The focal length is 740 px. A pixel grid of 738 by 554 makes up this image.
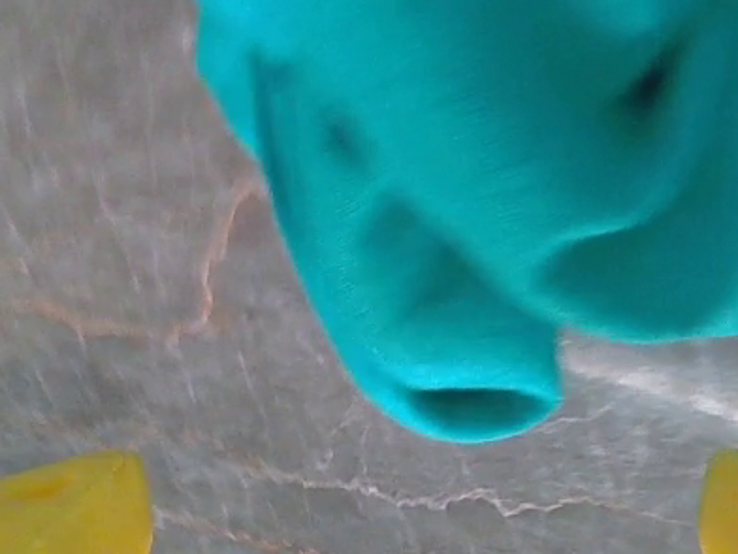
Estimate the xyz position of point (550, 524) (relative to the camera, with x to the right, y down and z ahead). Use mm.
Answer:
(41, 55, 168)

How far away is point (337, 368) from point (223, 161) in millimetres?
60

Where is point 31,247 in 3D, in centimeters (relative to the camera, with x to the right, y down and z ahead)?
(-10.9, -1.0, 24.5)

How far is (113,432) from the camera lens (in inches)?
9.74

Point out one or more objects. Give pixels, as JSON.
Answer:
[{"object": "teal t-shirt", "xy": [565, 46]}]

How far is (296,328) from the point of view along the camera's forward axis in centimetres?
19.3

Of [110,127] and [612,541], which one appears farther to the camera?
[110,127]

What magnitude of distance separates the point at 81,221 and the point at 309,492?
105mm

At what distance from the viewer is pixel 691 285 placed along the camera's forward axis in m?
0.090

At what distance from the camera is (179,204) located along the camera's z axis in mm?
203

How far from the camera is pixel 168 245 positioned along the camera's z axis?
0.210 meters

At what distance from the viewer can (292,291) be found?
0.622 feet

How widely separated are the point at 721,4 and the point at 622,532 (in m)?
0.115

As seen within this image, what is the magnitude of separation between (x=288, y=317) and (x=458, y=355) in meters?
0.085

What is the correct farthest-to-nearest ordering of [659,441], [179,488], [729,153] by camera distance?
[179,488], [659,441], [729,153]

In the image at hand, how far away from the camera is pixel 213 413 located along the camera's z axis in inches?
8.63

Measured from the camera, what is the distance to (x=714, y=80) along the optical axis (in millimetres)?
87

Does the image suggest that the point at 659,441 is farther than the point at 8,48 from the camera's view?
No
